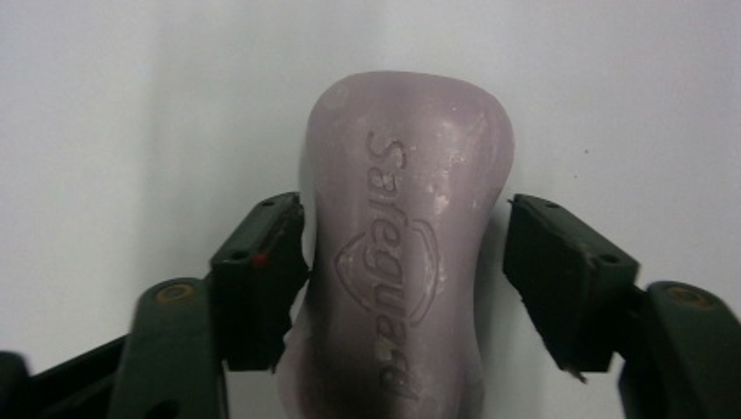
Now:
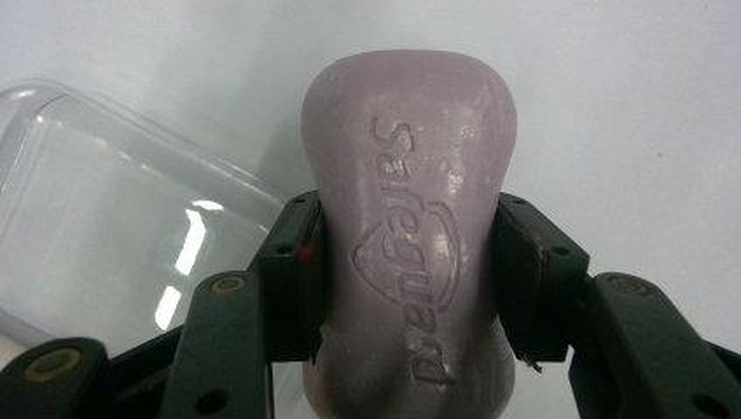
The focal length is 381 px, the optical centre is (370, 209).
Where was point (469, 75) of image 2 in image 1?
moved
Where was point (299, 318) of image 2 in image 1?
on the gripper
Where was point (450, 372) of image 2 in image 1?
moved
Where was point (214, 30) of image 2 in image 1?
out of view
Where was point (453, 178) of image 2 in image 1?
moved
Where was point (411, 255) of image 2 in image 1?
moved
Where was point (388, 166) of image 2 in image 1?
moved
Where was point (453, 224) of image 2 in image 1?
moved
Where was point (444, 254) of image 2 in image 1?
moved
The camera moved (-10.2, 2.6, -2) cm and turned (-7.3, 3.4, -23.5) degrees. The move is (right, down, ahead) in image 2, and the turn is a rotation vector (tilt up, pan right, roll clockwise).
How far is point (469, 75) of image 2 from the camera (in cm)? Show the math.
In image 1: it moved, so can't triangulate
Depth by eye ≈ 7.0 cm
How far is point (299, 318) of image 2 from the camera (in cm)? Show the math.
In image 1: it moves with the camera, so can't triangulate
Depth by eye ≈ 7.0 cm
